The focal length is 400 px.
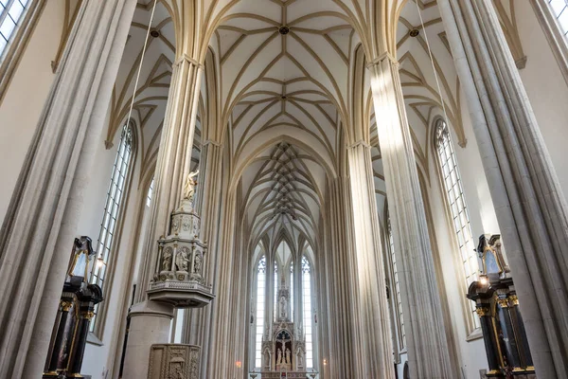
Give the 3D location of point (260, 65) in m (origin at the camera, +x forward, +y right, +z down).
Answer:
(16.98, -0.99, -5.28)

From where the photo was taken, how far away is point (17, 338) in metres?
3.89

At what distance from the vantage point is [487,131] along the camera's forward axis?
541 cm

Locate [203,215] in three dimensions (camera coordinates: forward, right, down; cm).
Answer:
(1398, -285, 92)

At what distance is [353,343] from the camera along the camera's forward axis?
54.2 ft

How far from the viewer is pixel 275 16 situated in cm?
1500

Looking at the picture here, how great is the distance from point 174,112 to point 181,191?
7.02 feet

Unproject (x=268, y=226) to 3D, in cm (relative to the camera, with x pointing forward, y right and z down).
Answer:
(3288, -129, 309)

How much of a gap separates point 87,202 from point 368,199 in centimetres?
938

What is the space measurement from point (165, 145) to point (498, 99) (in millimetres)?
7095

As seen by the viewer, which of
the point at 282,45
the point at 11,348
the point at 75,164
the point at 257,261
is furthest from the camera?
the point at 257,261

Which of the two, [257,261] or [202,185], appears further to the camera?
[257,261]

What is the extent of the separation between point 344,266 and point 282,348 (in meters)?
14.0

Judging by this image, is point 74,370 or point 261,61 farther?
point 261,61

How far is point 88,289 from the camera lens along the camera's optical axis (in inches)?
449

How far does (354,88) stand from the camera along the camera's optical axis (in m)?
15.7

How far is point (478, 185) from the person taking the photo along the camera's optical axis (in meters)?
12.9

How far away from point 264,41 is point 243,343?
19997 millimetres

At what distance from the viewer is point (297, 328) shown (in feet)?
99.8

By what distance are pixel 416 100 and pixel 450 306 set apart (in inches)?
320

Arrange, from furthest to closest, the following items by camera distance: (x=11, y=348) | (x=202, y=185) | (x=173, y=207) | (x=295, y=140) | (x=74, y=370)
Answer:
(x=295, y=140) → (x=202, y=185) → (x=74, y=370) → (x=173, y=207) → (x=11, y=348)

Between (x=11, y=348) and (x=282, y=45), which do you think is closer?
(x=11, y=348)

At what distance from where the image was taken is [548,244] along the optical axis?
4527 millimetres
